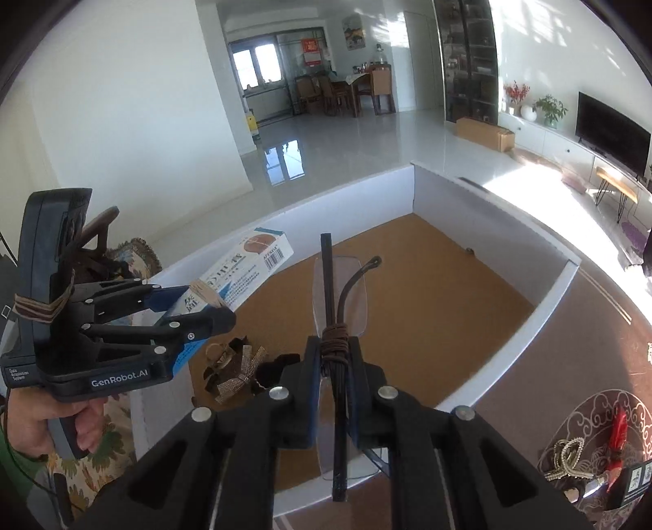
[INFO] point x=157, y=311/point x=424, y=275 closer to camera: point x=157, y=311
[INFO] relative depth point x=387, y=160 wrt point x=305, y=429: 1.976 metres
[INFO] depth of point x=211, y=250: 0.300 metres
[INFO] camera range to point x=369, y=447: 0.064 metres
